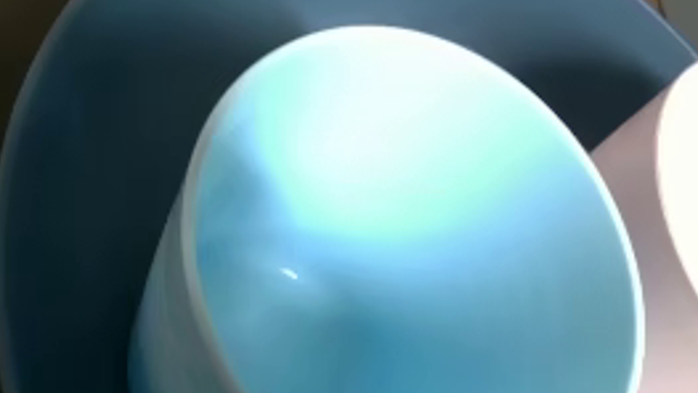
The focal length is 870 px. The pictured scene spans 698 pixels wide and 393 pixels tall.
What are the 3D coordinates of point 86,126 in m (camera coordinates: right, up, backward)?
(-0.053, 0.014, -0.169)

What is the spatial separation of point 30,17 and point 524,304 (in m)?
0.138

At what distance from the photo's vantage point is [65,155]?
161mm

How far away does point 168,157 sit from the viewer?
201 millimetres

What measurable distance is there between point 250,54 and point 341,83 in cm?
8.1

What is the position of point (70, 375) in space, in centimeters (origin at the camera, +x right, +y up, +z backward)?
(-5.1, -3.3, -15.7)

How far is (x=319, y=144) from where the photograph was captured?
6.19 inches

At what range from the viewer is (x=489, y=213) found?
0.157 meters

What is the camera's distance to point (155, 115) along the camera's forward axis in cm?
19.3

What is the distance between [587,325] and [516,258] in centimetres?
1.8

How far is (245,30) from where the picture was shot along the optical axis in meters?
0.212

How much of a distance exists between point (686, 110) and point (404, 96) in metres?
0.064

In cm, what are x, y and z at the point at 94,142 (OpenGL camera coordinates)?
(-5.2, 1.1, -17.3)

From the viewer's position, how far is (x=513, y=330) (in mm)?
154

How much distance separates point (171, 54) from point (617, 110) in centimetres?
13.0

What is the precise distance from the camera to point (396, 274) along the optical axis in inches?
7.30

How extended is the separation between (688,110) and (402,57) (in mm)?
70

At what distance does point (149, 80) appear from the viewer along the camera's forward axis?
0.620ft
